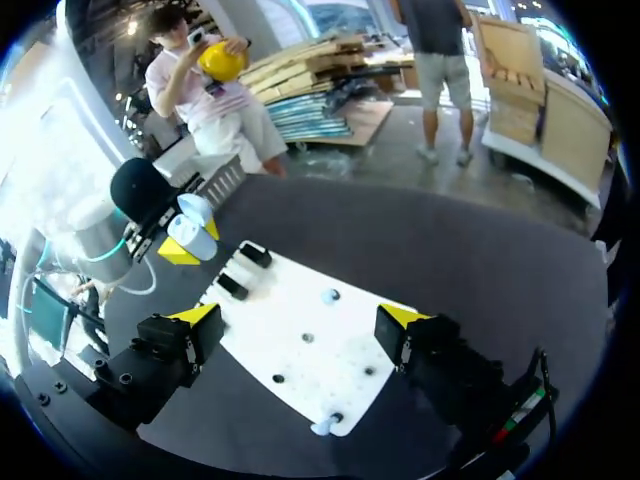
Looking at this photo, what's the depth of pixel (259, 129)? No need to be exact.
92 centimeters
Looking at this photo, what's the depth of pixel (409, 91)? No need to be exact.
203 centimeters
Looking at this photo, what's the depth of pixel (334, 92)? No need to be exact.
158 centimeters
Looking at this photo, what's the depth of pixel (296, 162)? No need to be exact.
187 centimeters
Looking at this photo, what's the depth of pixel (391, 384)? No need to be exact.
16 centimeters
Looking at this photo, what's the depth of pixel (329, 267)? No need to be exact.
28 centimeters
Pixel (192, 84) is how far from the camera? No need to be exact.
64 centimeters
